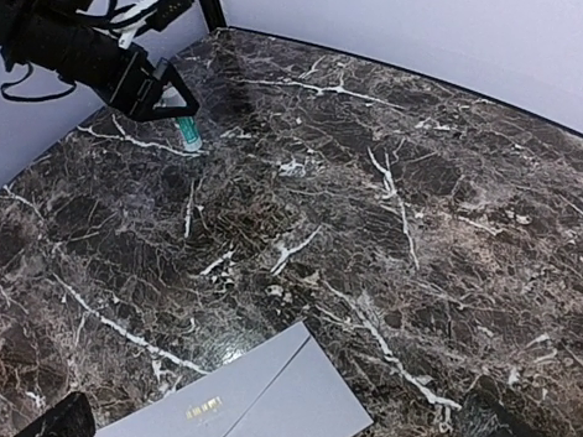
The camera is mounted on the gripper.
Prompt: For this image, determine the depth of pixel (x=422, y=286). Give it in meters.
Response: About 0.364 m

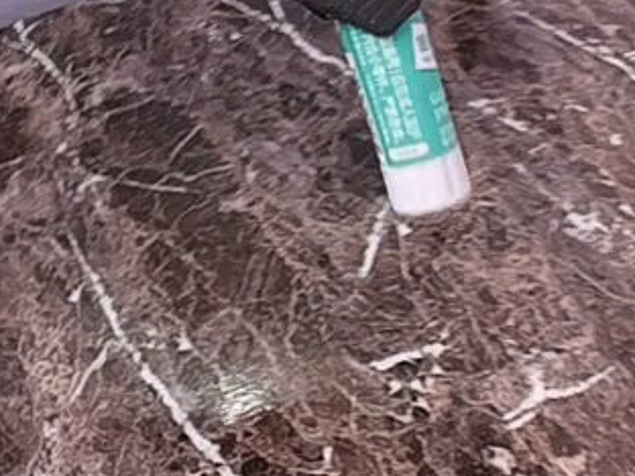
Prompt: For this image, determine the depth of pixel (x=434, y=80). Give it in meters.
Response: About 0.184 m

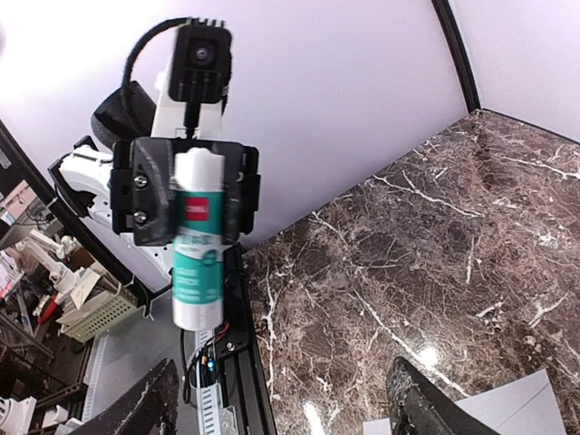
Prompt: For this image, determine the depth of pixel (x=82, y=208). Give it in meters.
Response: About 0.460 m

